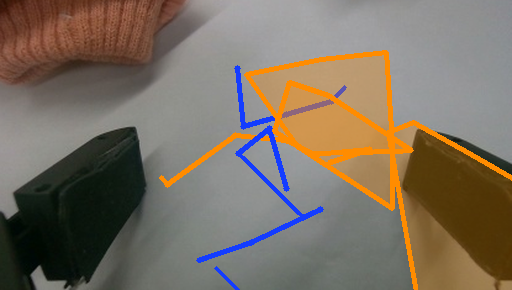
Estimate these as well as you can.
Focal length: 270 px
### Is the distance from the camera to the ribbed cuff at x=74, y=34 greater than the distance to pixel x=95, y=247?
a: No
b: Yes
b

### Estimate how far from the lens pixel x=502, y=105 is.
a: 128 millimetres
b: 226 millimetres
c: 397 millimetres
a

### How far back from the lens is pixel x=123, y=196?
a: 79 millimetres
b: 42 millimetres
a

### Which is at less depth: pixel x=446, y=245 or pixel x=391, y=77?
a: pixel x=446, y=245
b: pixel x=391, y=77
a

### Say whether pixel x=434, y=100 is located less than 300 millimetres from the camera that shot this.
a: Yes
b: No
a

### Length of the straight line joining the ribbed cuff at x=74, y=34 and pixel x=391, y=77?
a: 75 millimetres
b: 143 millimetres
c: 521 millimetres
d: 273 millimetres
b

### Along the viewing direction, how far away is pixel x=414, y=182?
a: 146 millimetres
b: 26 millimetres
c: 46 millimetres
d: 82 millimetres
d

